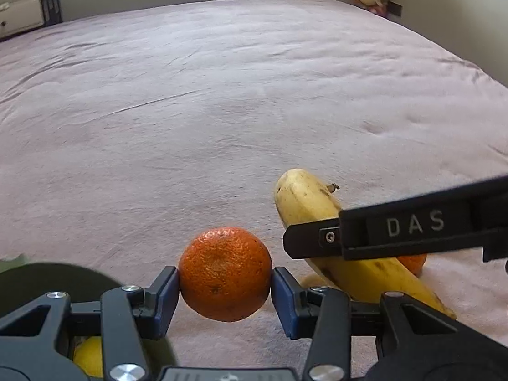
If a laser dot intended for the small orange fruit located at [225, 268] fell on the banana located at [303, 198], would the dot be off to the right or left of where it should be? right
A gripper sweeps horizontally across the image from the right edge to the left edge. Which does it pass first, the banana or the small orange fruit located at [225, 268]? the banana
